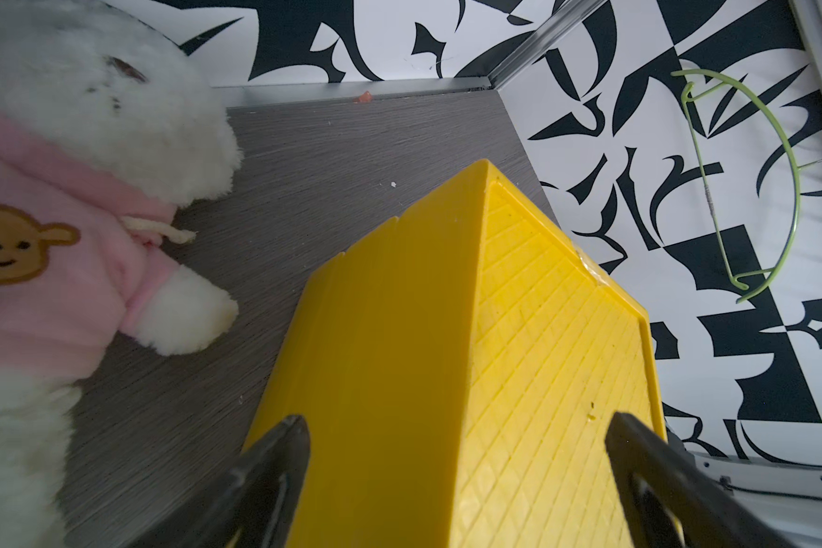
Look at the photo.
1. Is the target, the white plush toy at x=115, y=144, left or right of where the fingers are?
Left
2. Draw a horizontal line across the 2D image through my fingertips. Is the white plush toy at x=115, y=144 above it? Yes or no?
Yes
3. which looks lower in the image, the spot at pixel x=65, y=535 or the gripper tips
The spot at pixel x=65, y=535
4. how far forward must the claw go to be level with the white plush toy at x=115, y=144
About 4.0in
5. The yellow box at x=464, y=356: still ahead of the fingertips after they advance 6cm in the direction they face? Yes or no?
No
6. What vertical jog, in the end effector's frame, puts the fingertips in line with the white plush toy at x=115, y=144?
Up 2.5in
